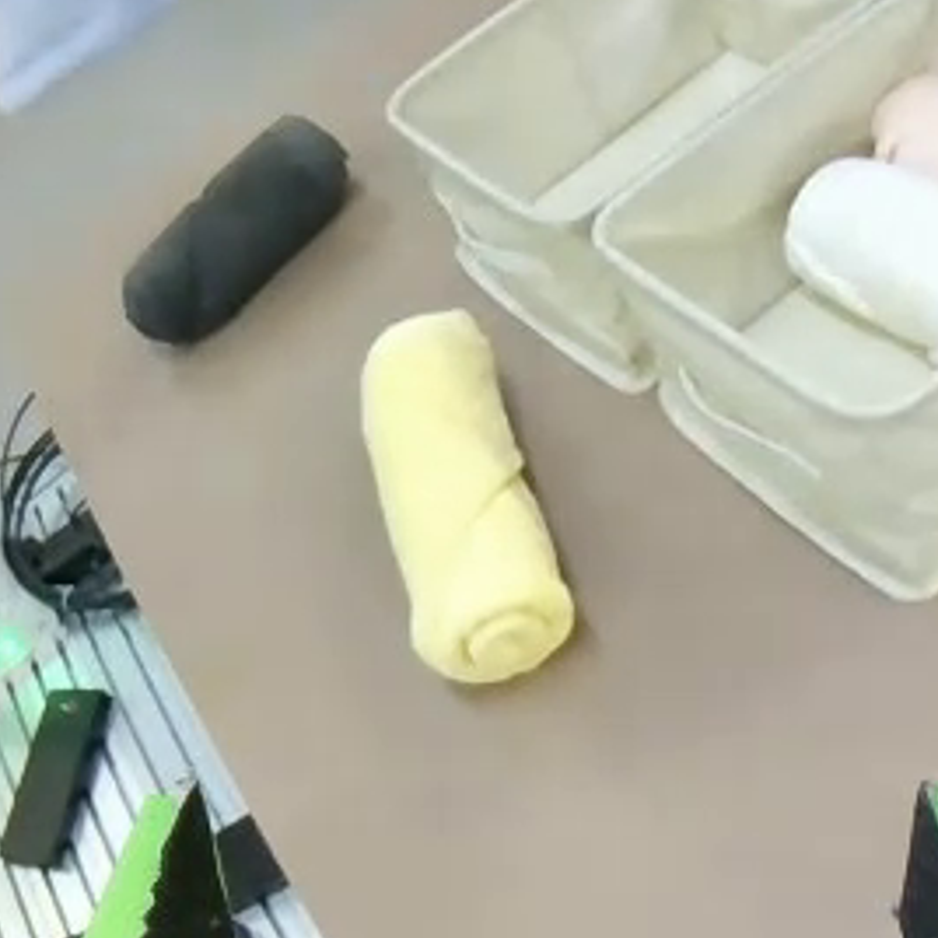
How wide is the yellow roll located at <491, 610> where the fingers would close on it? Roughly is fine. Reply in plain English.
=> For the yellow roll located at <491, 610>, the width is 8 centimetres.
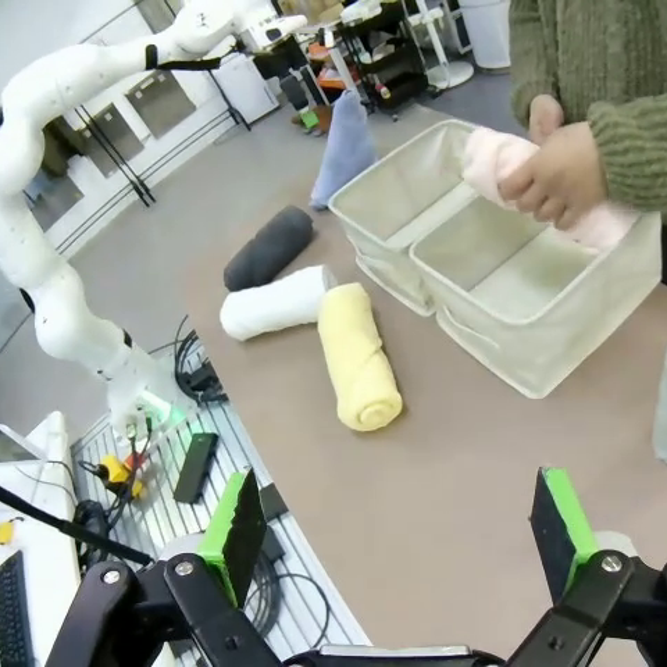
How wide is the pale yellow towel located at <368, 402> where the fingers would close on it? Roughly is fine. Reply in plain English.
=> For the pale yellow towel located at <368, 402>, the width is 8 centimetres.
